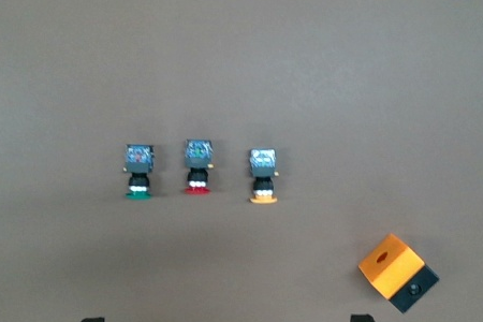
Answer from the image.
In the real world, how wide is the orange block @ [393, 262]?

71 millimeters

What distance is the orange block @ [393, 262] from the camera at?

562 millimeters

